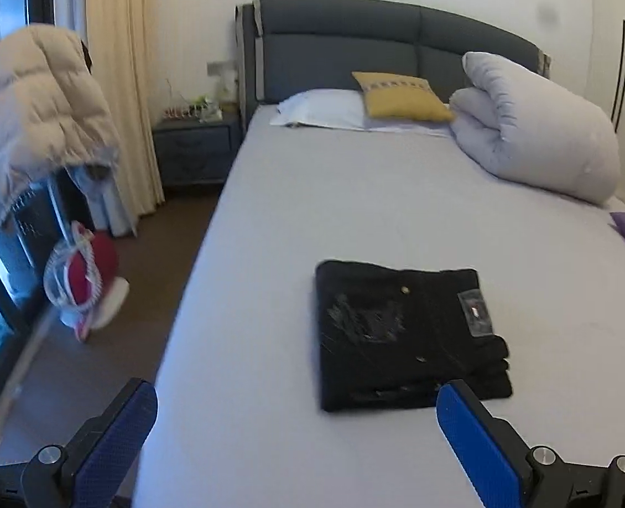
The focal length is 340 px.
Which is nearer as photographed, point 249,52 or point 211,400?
point 211,400

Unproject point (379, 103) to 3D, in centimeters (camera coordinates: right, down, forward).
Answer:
(36.1, -80.9, 168.7)

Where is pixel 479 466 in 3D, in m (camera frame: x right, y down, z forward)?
(0.051, 0.061, 0.078)

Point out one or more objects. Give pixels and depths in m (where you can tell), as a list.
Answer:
- red bag (84,271): 1.310 m
- white bed (362,216)
- beige puffer jacket (35,117)
- nightstand (195,150)

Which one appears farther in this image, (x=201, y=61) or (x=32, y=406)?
(x=201, y=61)

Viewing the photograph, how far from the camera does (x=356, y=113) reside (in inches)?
67.28

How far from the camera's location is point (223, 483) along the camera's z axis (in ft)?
1.091

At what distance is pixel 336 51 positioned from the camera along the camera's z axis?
1.884m

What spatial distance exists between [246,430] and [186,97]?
7.122 ft

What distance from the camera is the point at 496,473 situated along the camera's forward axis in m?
0.068

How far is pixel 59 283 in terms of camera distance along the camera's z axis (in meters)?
1.243

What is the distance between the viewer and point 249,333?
0.537 meters

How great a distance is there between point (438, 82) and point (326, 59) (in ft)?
2.569

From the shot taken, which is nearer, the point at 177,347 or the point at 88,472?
the point at 88,472

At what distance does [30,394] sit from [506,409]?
5.766 ft

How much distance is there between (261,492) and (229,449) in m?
0.072

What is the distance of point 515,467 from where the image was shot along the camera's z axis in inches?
2.44

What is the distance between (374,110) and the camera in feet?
5.511
